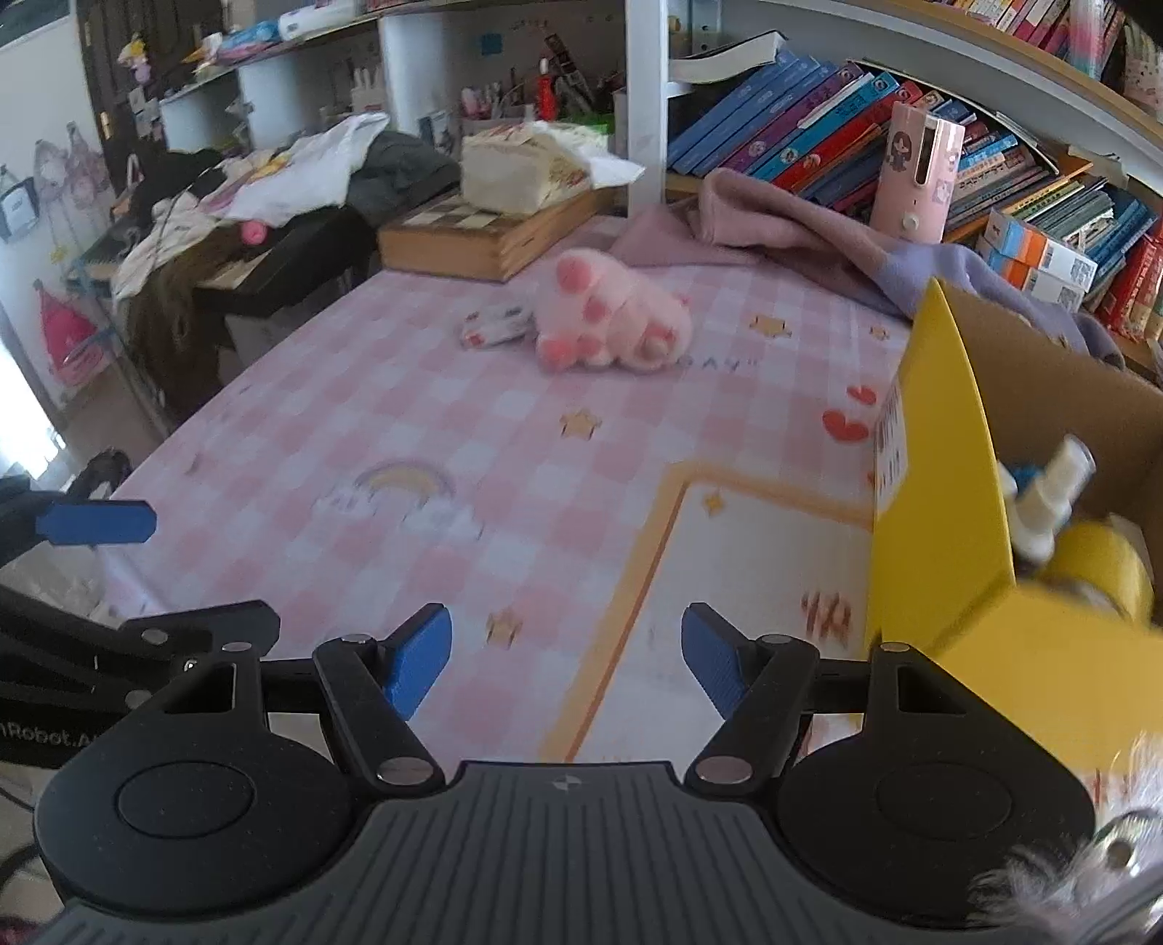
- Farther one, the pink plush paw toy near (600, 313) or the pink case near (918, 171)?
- Looks like the pink case.
